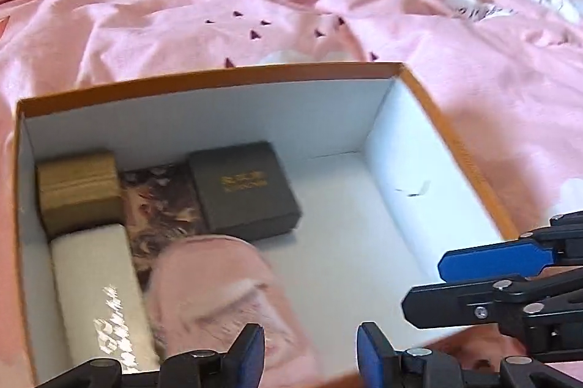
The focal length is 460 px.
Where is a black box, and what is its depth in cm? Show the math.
Location: (248, 190)
Edge pixels: (198, 205), (287, 179)
Apparent span = sqrt((287 - 198)**2 + (205 - 179)**2) = 93 px
True span ~ 7.3 cm
Distance = focal length * true span / apparent span = 460 * 7.3 / 93 = 36.1 cm
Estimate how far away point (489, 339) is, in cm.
34.4
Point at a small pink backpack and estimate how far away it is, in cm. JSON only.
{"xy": [223, 294], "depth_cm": 26.2}
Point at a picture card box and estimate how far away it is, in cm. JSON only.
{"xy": [161, 208], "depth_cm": 32.3}
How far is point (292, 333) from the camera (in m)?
0.27
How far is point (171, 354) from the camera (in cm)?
23.7
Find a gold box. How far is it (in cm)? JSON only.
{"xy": [76, 183], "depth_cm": 27.4}
